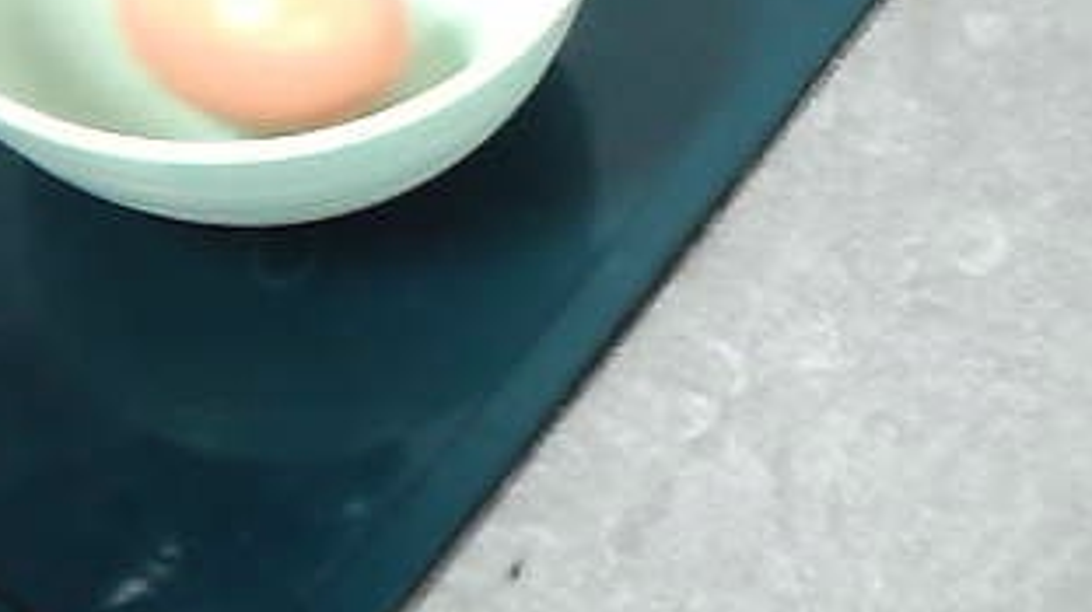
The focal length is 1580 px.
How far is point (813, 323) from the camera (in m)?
0.31
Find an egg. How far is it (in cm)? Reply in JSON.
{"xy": [264, 15], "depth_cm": 28.4}
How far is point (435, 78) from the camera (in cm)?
32.2
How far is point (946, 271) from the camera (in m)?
0.32
